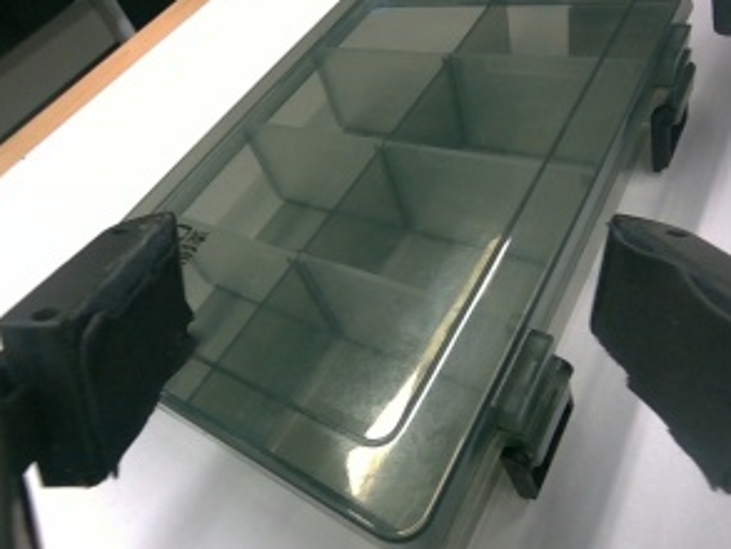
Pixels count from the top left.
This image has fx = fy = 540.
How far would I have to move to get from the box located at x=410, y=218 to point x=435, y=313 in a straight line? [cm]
Just about 6.6 cm.
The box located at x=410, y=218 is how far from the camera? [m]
0.189 m or so.
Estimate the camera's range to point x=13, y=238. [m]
Looks like 0.280 m.
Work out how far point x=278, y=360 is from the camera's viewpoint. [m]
Close to 0.153 m.
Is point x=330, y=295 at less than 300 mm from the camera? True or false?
True.
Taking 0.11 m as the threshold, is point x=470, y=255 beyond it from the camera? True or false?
True.
